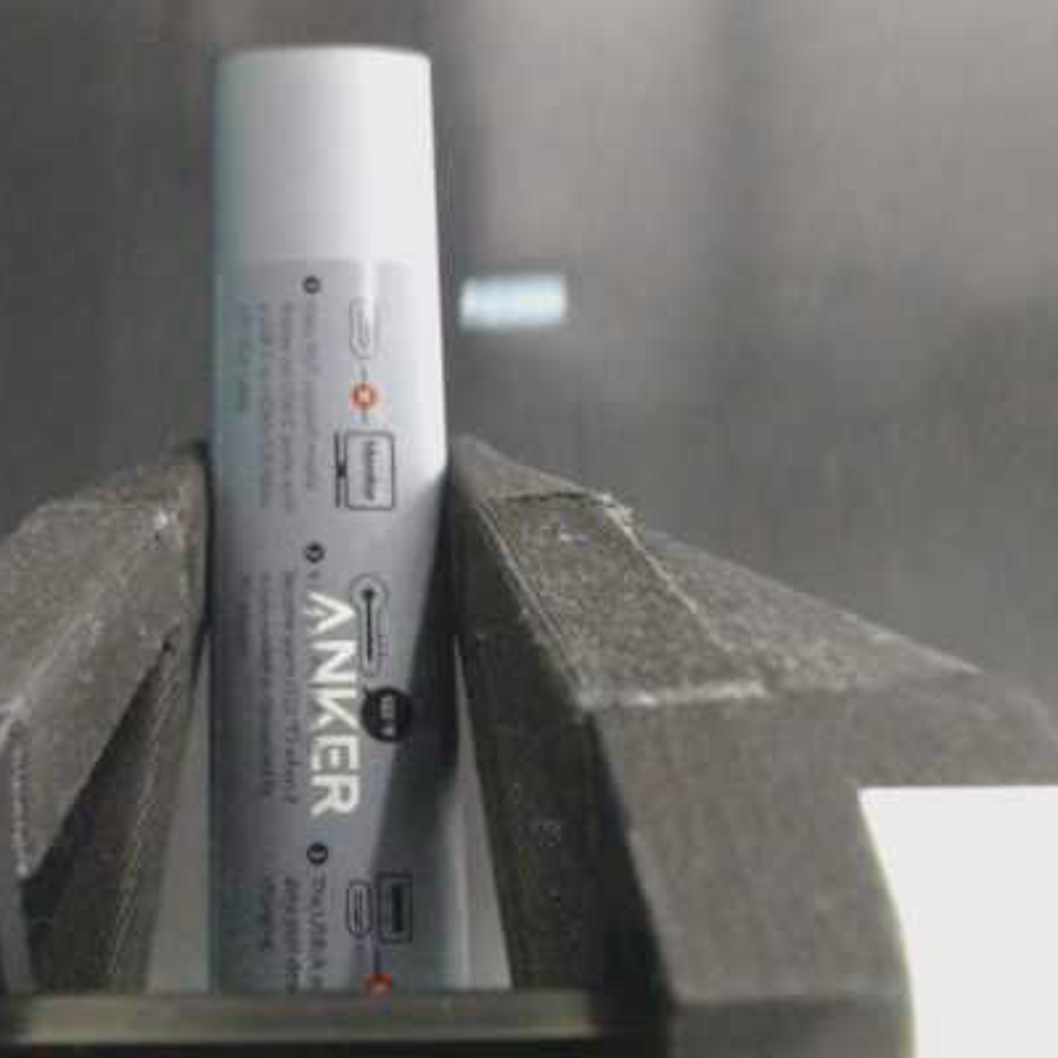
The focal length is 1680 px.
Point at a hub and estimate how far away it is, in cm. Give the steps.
Pixel: (331, 532)
Edges: (214, 522), (441, 515)
Apparent span = sqrt((441 - 214)**2 + (522 - 515)**2) = 227 px
Actual span ~ 2.0 cm
Depth = focal length * actual span / apparent span = 1680 * 2.0 / 227 = 14.8 cm
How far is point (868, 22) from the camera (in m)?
0.292
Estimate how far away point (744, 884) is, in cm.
7.0
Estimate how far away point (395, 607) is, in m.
0.144
